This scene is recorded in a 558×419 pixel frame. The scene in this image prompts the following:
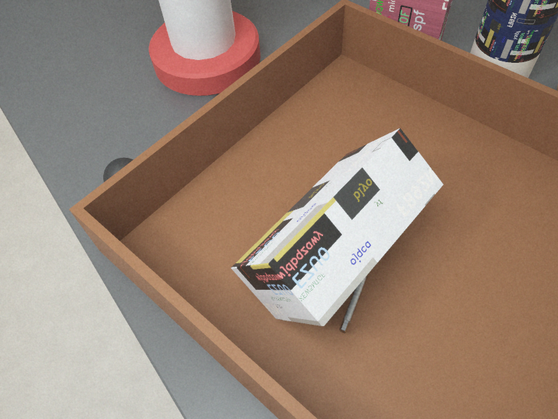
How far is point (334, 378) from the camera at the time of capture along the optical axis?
396 millimetres

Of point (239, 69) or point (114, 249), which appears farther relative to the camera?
point (239, 69)

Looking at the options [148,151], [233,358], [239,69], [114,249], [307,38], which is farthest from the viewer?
[239,69]

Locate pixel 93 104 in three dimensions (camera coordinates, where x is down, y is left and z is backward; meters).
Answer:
(-0.133, 0.235, -0.603)

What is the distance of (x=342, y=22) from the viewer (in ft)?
1.929

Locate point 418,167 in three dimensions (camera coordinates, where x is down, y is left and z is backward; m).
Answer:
(-0.035, -0.118, -0.402)

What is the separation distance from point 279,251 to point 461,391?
0.194 metres

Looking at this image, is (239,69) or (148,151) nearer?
(148,151)

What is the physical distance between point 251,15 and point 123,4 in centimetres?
20.2

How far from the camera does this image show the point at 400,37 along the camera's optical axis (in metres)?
0.546

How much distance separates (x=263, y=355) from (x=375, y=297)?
0.115 metres

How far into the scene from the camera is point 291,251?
1.126ft

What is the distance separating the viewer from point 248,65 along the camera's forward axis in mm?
597

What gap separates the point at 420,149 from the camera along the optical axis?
0.531m

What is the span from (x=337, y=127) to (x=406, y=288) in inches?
8.30

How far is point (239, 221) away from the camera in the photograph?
48.9 cm

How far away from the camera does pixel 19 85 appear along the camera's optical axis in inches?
24.84
